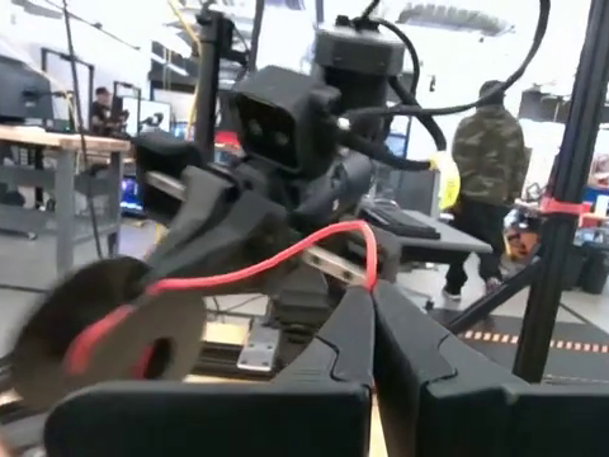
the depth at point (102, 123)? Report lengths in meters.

around 4.595 m

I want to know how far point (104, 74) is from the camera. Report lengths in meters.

around 4.548 m

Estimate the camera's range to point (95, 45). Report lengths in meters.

around 4.444 m

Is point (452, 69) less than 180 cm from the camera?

no

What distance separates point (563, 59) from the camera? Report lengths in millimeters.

around 4442 mm

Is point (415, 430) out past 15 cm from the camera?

no

